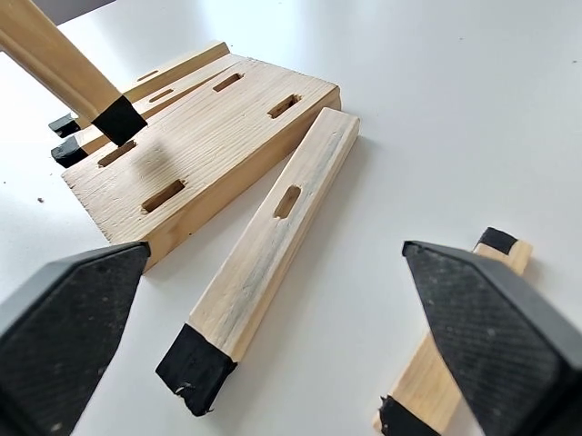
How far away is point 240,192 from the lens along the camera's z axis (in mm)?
220

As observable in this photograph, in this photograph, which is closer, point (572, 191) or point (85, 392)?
point (85, 392)

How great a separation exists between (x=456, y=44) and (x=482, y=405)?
0.370 meters

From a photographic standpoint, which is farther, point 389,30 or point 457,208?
point 389,30

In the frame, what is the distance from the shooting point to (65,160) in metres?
0.255

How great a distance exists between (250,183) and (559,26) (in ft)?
1.234

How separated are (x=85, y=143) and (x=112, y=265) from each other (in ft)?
0.819

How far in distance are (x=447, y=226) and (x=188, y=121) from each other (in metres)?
0.226

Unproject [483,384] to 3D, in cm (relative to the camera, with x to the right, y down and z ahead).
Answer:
(4.3, 3.3, 6.0)

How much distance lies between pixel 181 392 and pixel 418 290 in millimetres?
118

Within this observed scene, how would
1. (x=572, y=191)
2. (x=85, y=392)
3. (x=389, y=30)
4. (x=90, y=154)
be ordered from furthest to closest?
(x=389, y=30)
(x=90, y=154)
(x=572, y=191)
(x=85, y=392)

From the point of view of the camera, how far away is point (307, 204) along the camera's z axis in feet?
0.595

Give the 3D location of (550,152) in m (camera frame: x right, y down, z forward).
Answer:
(0.190, -0.059, 0.197)

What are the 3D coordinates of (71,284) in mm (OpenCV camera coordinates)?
(-49, 12, 63)

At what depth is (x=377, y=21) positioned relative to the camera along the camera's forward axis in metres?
0.362

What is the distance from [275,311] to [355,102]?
0.217 meters

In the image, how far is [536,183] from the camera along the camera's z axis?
184 mm

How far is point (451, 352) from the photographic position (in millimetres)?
71

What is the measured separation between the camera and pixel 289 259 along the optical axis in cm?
17.1

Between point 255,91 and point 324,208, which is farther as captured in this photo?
point 255,91

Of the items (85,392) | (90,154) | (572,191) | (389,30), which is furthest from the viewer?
(389,30)

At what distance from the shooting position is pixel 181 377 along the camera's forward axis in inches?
5.36

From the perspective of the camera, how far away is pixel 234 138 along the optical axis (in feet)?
0.736
